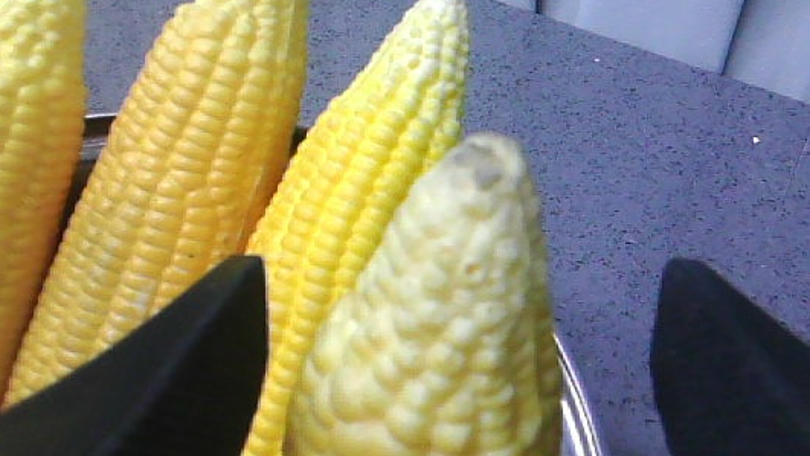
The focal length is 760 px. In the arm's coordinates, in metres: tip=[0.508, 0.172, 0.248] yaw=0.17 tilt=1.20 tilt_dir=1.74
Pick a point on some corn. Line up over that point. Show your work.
Corn: pixel (191, 162)
Going straight down, the gripper lands at: (469, 314)
Gap right in the picture ~ -0.065 m
Gap up in the picture ~ 0.058 m
Picture right, in the arm's axes = (cos(yaw), sin(yaw)) = (cos(0.17), sin(0.17)) = (0.986, 0.169)
Picture up, in the arm's axes = (-sin(yaw), cos(yaw)) = (-0.169, 0.986)
Move = gap right * picture right + gap up * picture up = -0.065 * (0.986, 0.169) + 0.058 * (-0.169, 0.986) = (-0.074, 0.046) m
Target = tip + move = (0.508, 0.172) + (-0.074, 0.046) = (0.434, 0.218) m
Distance to move = sqrt((-0.074)**2 + 0.046**2) = 0.087 m
Lined up before moving (within 0.02 m)? 0.087 >= 0.02, so no
